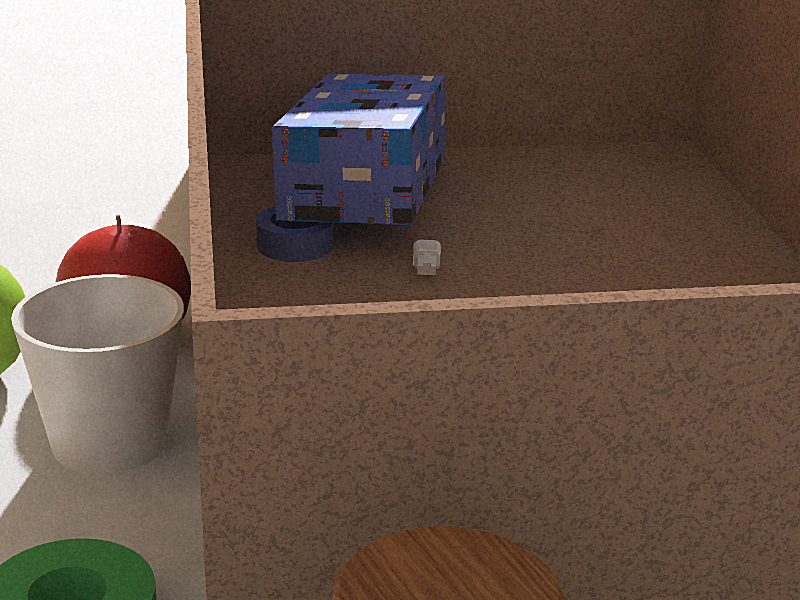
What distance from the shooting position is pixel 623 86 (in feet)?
3.57

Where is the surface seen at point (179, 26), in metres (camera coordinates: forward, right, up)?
(1.390, -0.219, 0.271)

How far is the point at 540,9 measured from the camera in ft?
3.45

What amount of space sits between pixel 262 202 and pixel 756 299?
21.45 inches

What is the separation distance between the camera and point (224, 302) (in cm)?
84.8

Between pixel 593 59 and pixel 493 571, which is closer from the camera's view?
pixel 493 571

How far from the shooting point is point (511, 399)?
0.50m

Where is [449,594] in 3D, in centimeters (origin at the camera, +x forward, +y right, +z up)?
(43.7, 1.5, -9.2)

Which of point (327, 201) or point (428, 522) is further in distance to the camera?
point (327, 201)

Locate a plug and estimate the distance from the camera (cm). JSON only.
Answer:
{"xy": [427, 256], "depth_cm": 88.3}

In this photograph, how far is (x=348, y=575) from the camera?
0.44 metres

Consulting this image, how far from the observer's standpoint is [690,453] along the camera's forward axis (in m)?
0.52

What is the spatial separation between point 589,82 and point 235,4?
0.28m

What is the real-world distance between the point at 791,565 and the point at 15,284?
426 millimetres

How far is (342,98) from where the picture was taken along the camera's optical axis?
954mm

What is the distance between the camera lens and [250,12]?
1.02 m

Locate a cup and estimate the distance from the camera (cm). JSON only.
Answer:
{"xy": [102, 386], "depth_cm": 65.5}

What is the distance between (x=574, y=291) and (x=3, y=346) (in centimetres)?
34.6
